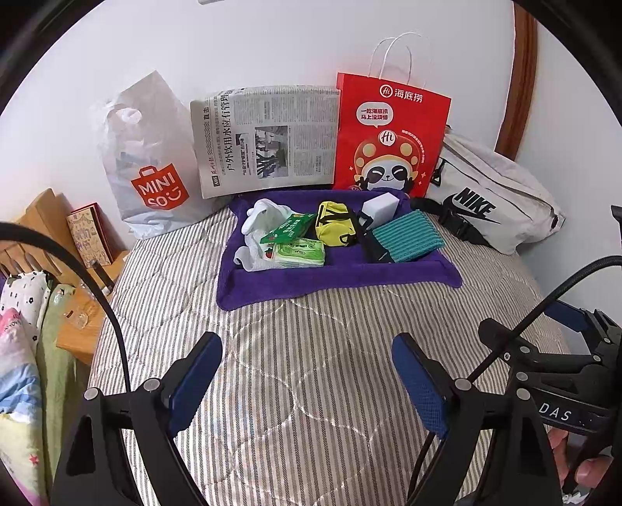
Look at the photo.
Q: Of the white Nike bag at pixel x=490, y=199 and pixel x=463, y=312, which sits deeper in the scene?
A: the white Nike bag at pixel x=490, y=199
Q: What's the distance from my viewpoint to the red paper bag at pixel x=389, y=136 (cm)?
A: 39.8cm
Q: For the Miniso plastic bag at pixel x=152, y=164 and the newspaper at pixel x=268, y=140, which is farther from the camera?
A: the newspaper
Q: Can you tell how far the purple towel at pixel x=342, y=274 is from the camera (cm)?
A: 33.5cm
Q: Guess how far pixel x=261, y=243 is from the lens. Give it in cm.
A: 35.8cm
